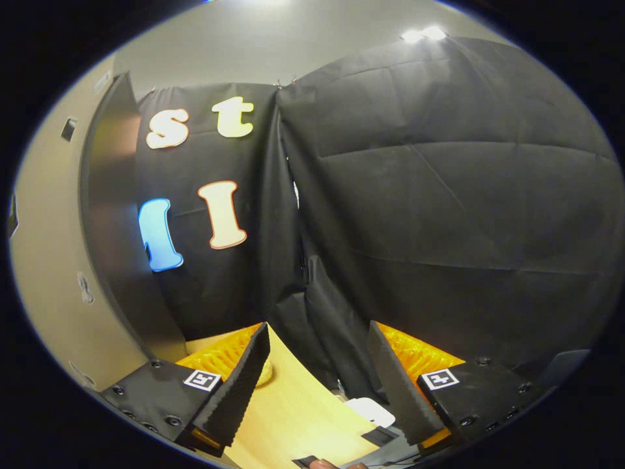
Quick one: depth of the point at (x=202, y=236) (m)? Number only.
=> 0.775
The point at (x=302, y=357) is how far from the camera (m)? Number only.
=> 0.981
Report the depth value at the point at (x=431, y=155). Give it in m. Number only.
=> 0.472
